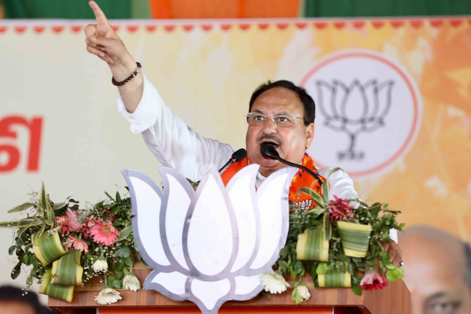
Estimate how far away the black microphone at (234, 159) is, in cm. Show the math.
Opposite edges: (218, 170), (246, 151)
Real size parallel to the image plane ≈ 10.0 cm
Size in pixels = √((246 − 218)² + (170 − 151)²) = 34 px
Focal length ≈ 1570 px
Depth = focal length × real size / size in pixels = 1570 × 10.0 / 34 = 461.8 cm
